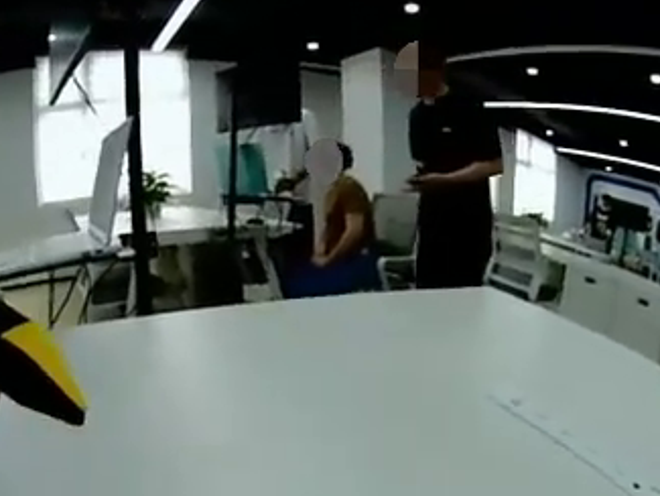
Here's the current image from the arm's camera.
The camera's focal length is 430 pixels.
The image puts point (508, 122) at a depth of 5.84 m.
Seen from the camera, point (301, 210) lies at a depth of 2.50 m.
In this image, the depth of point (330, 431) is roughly 0.39 m.
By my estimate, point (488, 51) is 3.70 m from the camera.
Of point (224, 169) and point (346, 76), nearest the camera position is point (224, 169).
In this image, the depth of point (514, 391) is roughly 0.53 m.
